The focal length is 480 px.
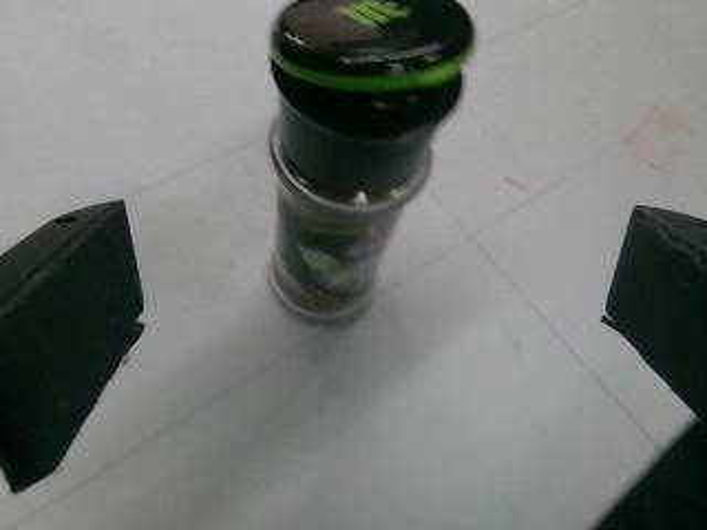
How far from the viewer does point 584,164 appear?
23.8 cm

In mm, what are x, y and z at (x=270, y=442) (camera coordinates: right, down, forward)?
(-27, 59, 157)

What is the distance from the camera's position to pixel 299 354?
0.174 meters

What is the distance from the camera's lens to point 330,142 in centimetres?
10.0

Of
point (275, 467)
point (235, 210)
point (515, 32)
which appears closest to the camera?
point (275, 467)

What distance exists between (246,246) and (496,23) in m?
0.207

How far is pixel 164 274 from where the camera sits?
0.590ft

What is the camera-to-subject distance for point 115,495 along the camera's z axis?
14.3cm

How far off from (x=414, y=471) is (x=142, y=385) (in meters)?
0.096

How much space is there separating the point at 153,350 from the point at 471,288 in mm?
124

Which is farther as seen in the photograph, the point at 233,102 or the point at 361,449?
the point at 233,102

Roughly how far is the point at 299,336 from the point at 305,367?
12 millimetres

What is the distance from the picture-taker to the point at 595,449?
0.172 metres

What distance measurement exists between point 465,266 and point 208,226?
0.107 meters

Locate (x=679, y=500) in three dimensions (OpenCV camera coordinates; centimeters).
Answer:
(11.4, 8.2, 16.8)

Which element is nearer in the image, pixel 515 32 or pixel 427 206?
pixel 427 206

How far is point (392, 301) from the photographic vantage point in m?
0.189

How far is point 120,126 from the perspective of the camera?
21.0 centimetres

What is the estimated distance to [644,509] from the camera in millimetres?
165

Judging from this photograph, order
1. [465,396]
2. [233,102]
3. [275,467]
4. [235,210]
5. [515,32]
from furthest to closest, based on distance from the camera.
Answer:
[515,32], [233,102], [235,210], [465,396], [275,467]

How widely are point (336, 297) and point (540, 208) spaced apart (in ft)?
0.372

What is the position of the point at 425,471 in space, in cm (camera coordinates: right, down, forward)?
(2.4, 6.9, 16.0)

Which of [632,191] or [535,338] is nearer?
[535,338]
